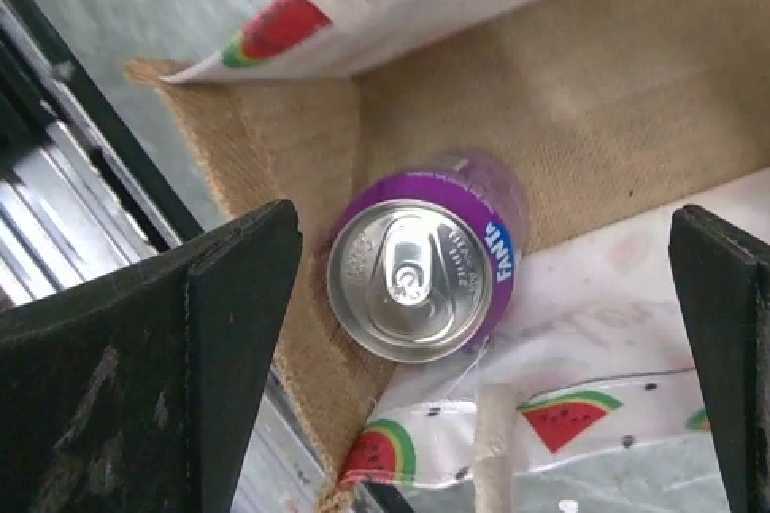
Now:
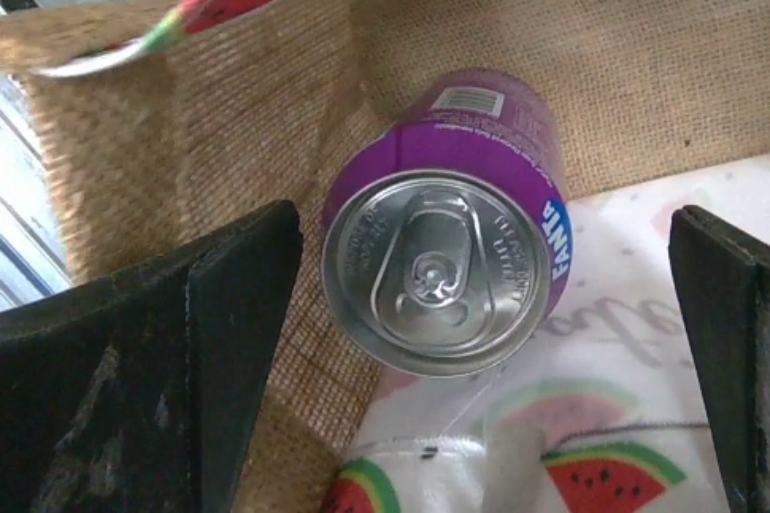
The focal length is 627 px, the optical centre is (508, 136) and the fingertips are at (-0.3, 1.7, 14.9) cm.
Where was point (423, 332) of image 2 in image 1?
[402, 326]
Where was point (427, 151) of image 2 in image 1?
[401, 188]
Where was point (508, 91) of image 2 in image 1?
[476, 158]
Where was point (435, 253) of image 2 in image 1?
[409, 262]
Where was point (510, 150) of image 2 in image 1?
[461, 188]
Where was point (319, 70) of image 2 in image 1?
[342, 137]
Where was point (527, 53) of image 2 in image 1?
[496, 132]
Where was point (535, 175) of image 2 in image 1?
[480, 204]
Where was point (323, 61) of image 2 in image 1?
[343, 130]
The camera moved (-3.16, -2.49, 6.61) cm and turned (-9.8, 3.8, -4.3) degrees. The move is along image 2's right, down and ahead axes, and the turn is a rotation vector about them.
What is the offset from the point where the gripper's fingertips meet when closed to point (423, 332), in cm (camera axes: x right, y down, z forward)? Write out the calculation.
In image 1: (402, 326)
Lens distortion: small
Corrected for the turn = (402, 326) rotated by (9.8, -3.8, 4.3) degrees = (353, 206)
Parallax in y = 206 − 332 = -126 px
Pixels from centre = 206 − 136 = 70 px
Depth = (focal length × move down − pixels from centre × move ahead) / parallax = (627 × (-2.49) − 70 × 6.61) / (-126) = (-1561.23 − 462.7) / (-126) = -2023.93 / (-126) = 16.1 cm
Right of the camera = (x − centre x) × depth / focal length = (423 − 508) × 16.1 / 627 = -2.2 cm
Down from the camera = (y − centre y) × depth / focal length = (332 − 136) × 16.1 / 627 = 5.0 cm
Offset = (right, down, depth) − fingertips = (-2.2, 5.0, 16.1) − (-0.3, 1.7, 14.9) = (-1.9, 3.3, 1.2) cm
If I closed now, would that point be between the fingertips? no
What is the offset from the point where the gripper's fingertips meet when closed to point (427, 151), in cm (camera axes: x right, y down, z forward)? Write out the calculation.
In image 1: (401, 188)
Lens distortion: small
Corrected for the turn = (401, 188) rotated by (9.8, -3.8, 4.3) degrees = (358, 71)
Parallax in y = 71 − 151 = -80 px
Pixels from centre = 71 − 136 = -65 px
Depth = (focal length × move down − pixels from centre × move ahead) / parallax = (627 × (-2.49) − (-65) × 6.61) / (-80) = (-1561.23 − (-429.65)) / (-80) = -1131.58 / (-80) = 14.1 cm
Right of the camera = (x − centre x) × depth / focal length = (427 − 508) × 14.1 / 627 = -1.8 cm
Down from the camera = (y − centre y) × depth / focal length = (151 − 136) × 14.1 / 627 = 0.3 cm
Offset = (right, down, depth) − fingertips = (-1.8, 0.3, 14.1) − (-0.3, 1.7, 14.9) = (-1.5, -1.4, -0.8) cm
If I closed now, would that point be between the fingertips? maybe
